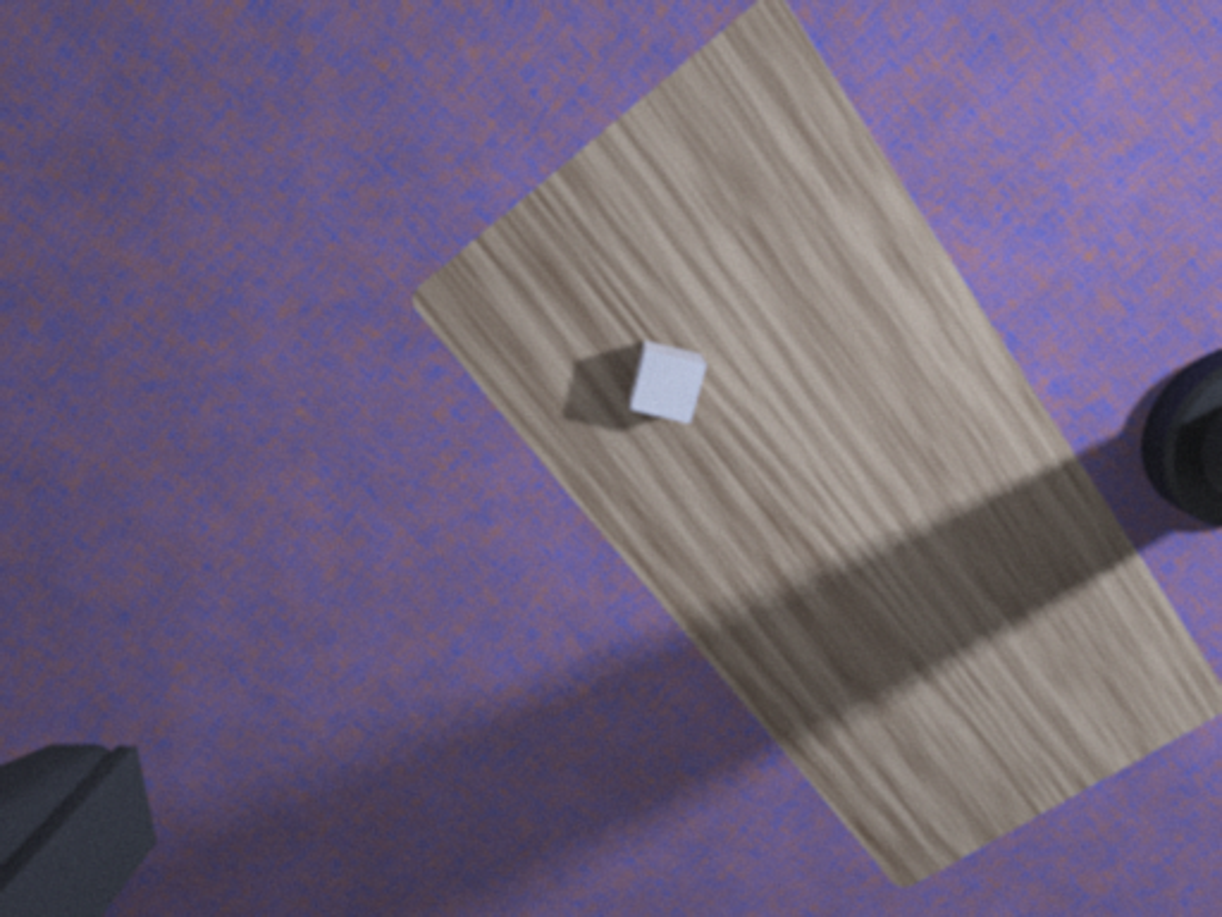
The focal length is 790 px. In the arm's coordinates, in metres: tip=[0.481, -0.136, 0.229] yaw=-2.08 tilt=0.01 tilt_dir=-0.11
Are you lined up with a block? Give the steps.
Block: pixel (667, 383)
Spot straight below the gripper: (643, 328)
Gap right in the picture: about 0.011 m
Gap up in the picture: about -0.021 m
Picture right, in the arm's axes = (cos(yaw), sin(yaw)) = (cos(-2.08), sin(-2.08)) = (-0.487, -0.873)
Picture up, in the arm's axes = (-sin(yaw), cos(yaw)) = (0.873, -0.487)
Move = gap right * picture right + gap up * picture up = 0.011 * (-0.487, -0.873) + (-0.021) * (0.873, -0.487) = (-0.024, 0.001) m
New position = tip + move = (0.481, -0.136) + (-0.024, 0.001) = (0.457, -0.135) m
Length of the move = sqrt((-0.024)^2 + 0.001^2) = 0.024 m
Lined up (within 0.02 m)? 0.024 >= 0.02, so no
